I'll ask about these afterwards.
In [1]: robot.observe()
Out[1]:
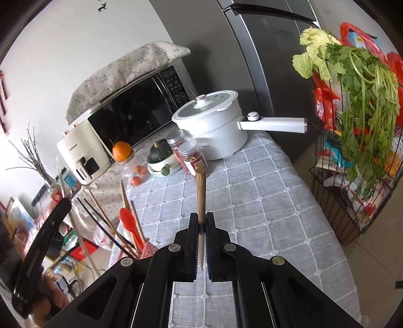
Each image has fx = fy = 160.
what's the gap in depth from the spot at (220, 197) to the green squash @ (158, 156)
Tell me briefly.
Just about 13.3 cm.
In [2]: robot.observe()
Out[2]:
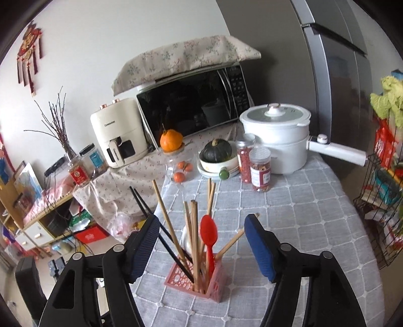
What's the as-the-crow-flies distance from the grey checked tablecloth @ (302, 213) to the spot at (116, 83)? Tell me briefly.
Around 67.0 cm.
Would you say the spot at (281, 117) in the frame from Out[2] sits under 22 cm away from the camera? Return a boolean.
false
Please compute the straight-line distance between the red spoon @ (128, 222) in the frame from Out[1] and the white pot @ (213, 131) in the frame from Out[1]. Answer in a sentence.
That's roughly 32.7 cm.
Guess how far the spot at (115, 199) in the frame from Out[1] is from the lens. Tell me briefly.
Around 72.9 cm.
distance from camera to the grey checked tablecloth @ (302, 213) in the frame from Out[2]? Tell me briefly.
Estimated at 31.8 cm.
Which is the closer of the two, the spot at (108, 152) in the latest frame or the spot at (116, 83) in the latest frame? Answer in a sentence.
That would be the spot at (116, 83) in the latest frame.
